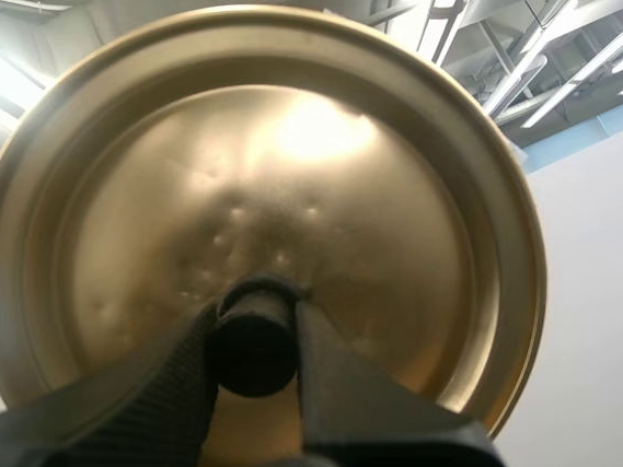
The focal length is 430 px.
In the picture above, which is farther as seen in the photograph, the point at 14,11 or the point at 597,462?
the point at 14,11

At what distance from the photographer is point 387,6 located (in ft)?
6.80

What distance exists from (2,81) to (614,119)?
19.714 ft

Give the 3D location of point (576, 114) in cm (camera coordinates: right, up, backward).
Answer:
(319.0, 144.0, -510.2)

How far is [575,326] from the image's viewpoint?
512mm

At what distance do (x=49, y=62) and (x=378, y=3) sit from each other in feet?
5.07

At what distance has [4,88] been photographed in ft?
4.88

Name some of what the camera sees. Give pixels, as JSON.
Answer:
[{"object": "gold lid", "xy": [278, 172]}]

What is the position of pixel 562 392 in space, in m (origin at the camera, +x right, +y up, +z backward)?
(0.289, -0.183, -0.500)

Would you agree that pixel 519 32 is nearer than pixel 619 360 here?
No

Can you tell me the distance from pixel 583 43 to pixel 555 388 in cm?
518.8

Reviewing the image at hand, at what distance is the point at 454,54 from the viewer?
355.8 cm

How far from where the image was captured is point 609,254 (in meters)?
0.53

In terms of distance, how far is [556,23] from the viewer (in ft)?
10.55

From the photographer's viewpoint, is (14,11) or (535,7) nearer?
(14,11)

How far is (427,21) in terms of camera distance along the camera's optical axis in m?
2.10

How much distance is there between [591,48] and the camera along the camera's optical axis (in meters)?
4.36

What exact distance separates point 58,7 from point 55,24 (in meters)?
0.09
